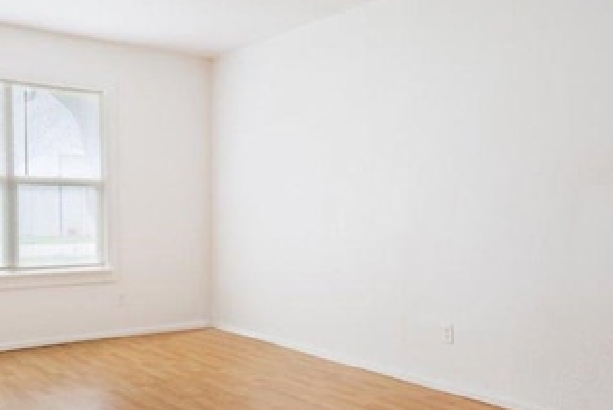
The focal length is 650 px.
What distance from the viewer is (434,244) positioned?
4.29 metres

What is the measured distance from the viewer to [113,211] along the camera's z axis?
19.5ft

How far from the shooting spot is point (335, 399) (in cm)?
398

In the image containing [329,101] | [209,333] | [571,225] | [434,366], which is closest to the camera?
[571,225]

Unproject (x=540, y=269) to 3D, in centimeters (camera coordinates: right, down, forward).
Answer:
(132, 36, 369)

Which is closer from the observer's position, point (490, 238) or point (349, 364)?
point (490, 238)

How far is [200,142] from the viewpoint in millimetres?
6506

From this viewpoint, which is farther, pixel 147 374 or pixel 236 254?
pixel 236 254

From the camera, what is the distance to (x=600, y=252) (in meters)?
3.42

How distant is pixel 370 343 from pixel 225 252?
83.7 inches

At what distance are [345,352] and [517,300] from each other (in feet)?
5.24

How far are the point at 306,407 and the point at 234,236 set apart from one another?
2687 millimetres

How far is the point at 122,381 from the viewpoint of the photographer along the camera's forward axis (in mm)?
4363

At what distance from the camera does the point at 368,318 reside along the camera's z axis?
4.79 m

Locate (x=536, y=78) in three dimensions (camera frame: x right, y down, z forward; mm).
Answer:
(1308, -721, 3710)

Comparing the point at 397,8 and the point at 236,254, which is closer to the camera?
the point at 397,8

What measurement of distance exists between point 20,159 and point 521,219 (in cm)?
407

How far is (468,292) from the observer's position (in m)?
4.08

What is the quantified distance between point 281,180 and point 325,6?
5.09 feet

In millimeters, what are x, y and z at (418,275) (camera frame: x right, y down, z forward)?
(756, 475, 4404)

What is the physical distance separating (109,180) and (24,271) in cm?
108

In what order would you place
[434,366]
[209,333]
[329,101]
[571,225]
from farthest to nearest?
[209,333]
[329,101]
[434,366]
[571,225]

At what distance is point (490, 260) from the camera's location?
13.0 ft
